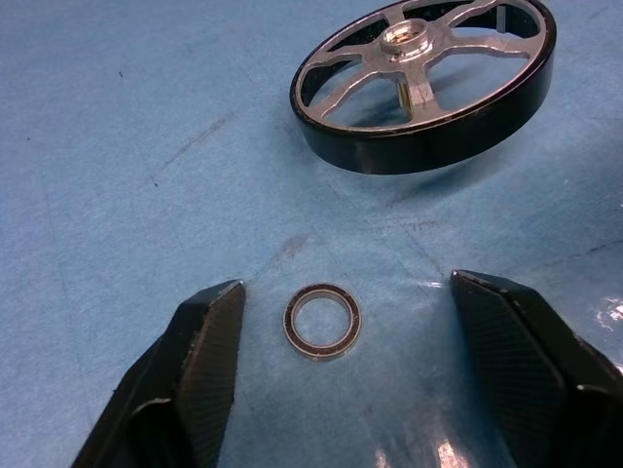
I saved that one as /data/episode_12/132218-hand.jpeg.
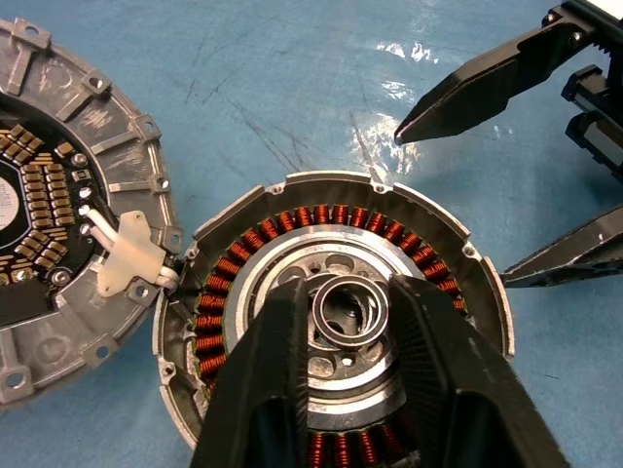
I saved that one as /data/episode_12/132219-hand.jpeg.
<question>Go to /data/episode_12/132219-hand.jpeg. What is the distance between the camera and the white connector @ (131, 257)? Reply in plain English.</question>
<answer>From where the picture was taken, the white connector @ (131, 257) is about 104 mm away.</answer>
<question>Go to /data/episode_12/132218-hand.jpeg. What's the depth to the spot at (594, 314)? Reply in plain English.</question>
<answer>The distance from the camera to the spot at (594, 314) is 97 mm.</answer>
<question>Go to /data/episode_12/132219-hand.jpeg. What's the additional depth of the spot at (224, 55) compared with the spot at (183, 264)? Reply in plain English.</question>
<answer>The difference in camera distance, the spot at (224, 55) minus the spot at (183, 264), is 98 mm.</answer>
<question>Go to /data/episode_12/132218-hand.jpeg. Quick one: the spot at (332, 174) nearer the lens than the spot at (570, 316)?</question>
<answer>No.</answer>
